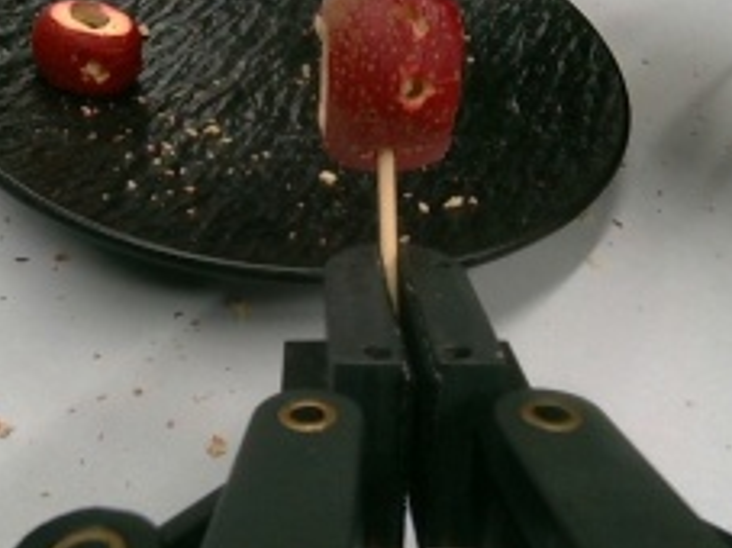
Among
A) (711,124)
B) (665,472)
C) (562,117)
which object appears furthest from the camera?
(711,124)

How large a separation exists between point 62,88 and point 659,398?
173 millimetres

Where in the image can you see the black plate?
[536,185]

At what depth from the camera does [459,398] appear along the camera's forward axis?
75 mm

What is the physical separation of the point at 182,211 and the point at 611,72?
14.5 cm

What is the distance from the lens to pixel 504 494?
0.069 meters

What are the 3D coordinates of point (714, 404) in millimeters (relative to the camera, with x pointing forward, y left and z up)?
(172, -82, -31)

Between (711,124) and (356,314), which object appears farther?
(711,124)

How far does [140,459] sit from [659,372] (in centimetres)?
12.4

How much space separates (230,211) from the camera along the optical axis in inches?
6.52

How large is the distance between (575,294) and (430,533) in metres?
0.122

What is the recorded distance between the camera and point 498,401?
2.91 inches

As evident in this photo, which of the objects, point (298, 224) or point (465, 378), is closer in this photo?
point (465, 378)

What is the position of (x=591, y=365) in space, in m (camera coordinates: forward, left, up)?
(0.174, -0.054, -0.022)

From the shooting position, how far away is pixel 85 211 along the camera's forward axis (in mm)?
148

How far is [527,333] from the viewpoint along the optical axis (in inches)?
6.96

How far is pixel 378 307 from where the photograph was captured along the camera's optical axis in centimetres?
8.8

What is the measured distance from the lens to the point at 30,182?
151 millimetres

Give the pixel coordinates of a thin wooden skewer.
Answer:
(382,211)
